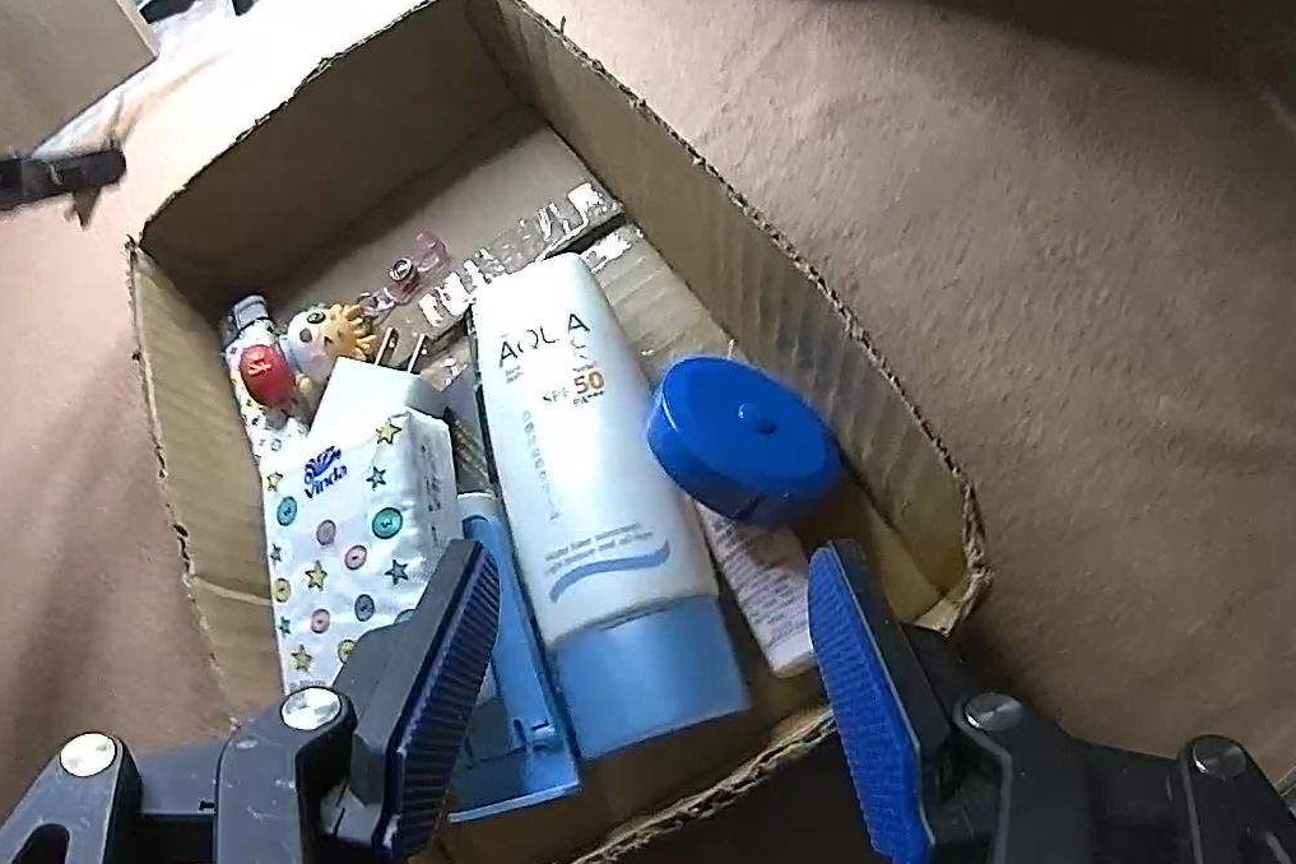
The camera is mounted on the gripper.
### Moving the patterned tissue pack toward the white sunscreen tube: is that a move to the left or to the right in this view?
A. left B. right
B. right

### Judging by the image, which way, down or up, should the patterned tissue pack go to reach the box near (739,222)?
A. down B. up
B. up

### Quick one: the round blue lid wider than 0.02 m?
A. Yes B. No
A. Yes

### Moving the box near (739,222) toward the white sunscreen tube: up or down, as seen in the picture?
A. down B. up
A. down

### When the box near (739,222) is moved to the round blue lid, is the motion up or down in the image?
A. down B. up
A. down

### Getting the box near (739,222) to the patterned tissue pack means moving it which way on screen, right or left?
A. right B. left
B. left

